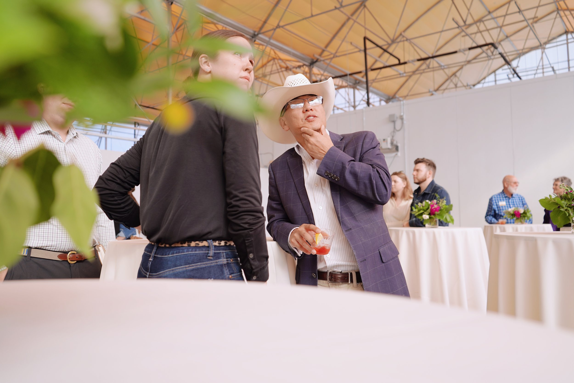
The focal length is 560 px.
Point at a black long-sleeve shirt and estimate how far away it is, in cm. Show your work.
Position in the image: (193, 186)
Endpoints: (119, 158), (262, 210)
Span in the image = sqrt((262 - 119)^2 + (210 - 158)^2) = 152 px
Real span ≈ 44.3 cm
Depth = focal length * real span / span in the image = 560 * 44.3 / 152 = 163.2 cm
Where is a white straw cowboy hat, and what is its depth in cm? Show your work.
Position in the image: (287, 95)
Endpoints: (260, 127), (329, 77)
Span in the image = sqrt((329 - 260)^2 + (127 - 77)^2) = 85 px
Real span ≈ 33.6 cm
Depth = focal length * real span / span in the image = 560 * 33.6 / 85 = 221.4 cm
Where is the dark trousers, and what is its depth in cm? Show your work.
Position in the image: (54, 268)
Endpoints: (8, 270), (101, 267)
Span in the image = sqrt((101 - 8)^2 + (270 - 267)^2) = 93 px
Real span ≈ 31.5 cm
Depth = focal length * real span / span in the image = 560 * 31.5 / 93 = 189.7 cm
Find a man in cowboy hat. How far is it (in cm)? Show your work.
Position in the image: (328, 193)
Endpoints: (287, 77), (364, 289)
Span in the image = sqrt((364 - 287)^2 + (289 - 77)^2) = 226 px
Real span ≈ 80.4 cm
Depth = focal length * real span / span in the image = 560 * 80.4 / 226 = 199.2 cm
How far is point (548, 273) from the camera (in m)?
2.02
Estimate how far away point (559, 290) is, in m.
2.01
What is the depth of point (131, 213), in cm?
192.3
